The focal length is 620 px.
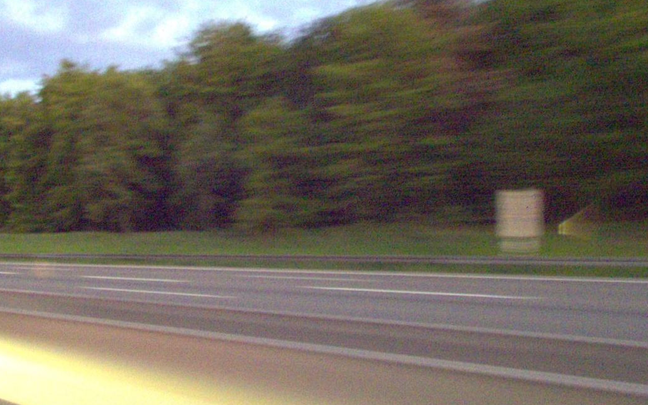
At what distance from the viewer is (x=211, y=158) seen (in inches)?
1724

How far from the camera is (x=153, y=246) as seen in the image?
46311 millimetres

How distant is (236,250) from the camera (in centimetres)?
4097

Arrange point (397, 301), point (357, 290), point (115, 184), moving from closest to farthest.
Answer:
point (397, 301), point (357, 290), point (115, 184)

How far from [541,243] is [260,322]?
2327 centimetres

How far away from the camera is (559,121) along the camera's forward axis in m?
31.1

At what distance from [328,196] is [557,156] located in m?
14.1

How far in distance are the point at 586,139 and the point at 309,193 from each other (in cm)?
2164

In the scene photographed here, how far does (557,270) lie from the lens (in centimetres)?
2520

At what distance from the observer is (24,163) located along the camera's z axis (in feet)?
221

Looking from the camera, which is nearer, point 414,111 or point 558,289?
point 558,289

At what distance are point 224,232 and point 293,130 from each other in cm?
939

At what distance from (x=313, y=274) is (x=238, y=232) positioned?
60.5 feet

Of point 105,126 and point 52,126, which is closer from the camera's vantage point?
point 105,126

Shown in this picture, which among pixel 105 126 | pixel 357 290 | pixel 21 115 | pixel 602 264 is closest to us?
pixel 357 290

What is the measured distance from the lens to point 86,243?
52409 mm

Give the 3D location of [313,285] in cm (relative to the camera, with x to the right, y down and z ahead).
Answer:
(-37, 263, 2037)

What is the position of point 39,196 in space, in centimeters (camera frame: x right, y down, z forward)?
(-3542, -78, 7358)

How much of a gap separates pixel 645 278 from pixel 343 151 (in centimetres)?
1902

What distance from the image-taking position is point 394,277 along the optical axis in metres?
24.1

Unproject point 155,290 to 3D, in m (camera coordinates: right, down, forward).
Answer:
(-5.11, 2.60, 18.33)

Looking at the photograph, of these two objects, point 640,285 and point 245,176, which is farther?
point 245,176

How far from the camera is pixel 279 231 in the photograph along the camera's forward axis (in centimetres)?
4126
